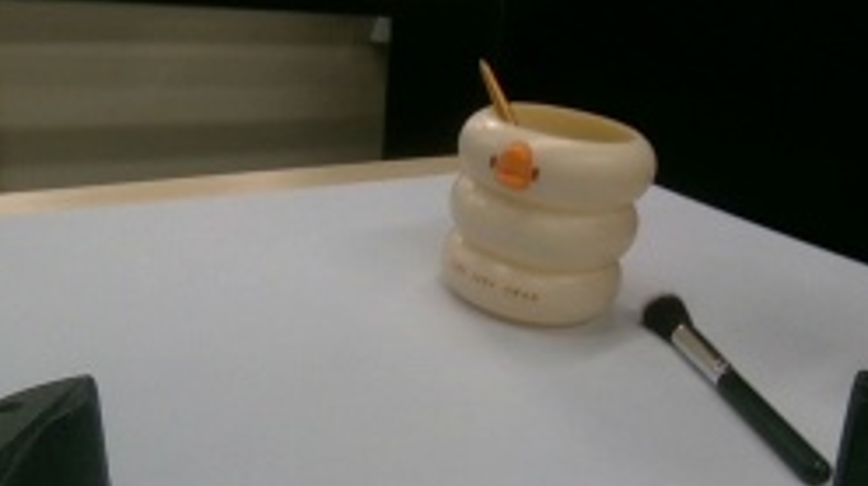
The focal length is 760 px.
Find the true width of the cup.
~0.098 meters
